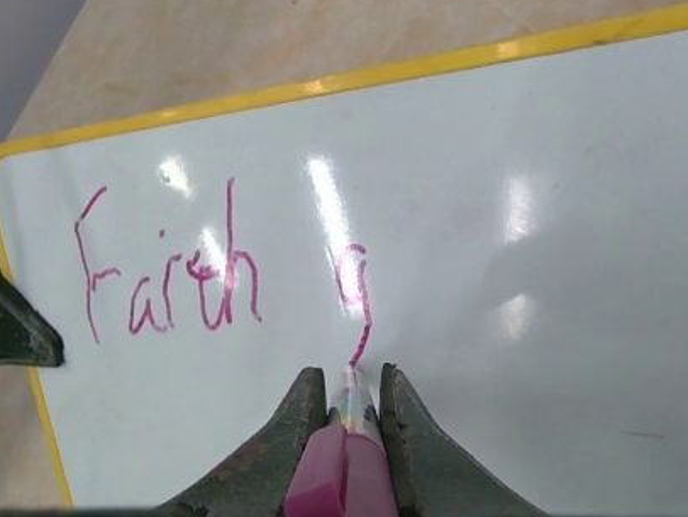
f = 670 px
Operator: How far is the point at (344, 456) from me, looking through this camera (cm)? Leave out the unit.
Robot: 9.2
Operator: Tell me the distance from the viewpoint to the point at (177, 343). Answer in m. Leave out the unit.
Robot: 0.265
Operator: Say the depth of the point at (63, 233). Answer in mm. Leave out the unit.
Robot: 290
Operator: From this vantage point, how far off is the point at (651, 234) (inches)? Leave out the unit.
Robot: 6.3
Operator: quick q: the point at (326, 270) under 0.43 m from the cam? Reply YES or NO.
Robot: YES
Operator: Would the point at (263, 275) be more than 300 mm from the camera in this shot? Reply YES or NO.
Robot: NO
